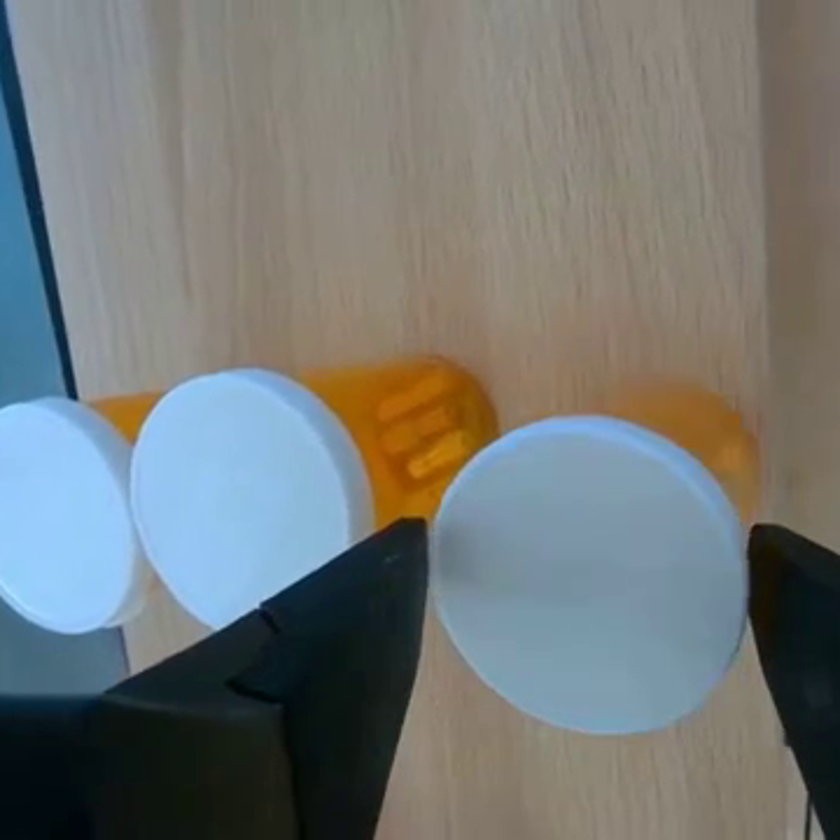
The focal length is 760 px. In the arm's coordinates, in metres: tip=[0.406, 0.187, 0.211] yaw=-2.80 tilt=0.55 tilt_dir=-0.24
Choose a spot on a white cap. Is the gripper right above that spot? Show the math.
White cap: pixel (253, 505)
Spot straight below the gripper: (591, 559)
Gap right in the image ≈ -0.055 m
Gap up in the image ≈ 0.006 m
Image right, in the arm's axes = (cos(yaw), sin(yaw)) = (cos(-2.80), sin(-2.80)) = (-0.942, -0.335)
Image up, in the arm's axes = (-sin(yaw), cos(yaw)) = (0.335, -0.942)
Move = gap right * image right + gap up * image up = -0.055 * (-0.942, -0.335) + 0.006 * (0.335, -0.942) = (0.054, 0.013) m
Target = tip + move = (0.406, 0.187) + (0.054, 0.013) = (0.460, 0.200) m
Distance to move = sqrt(0.054^2 + 0.013^2) = 0.056 m
Lined up (within 0.02 m)? 0.056 >= 0.02, so no
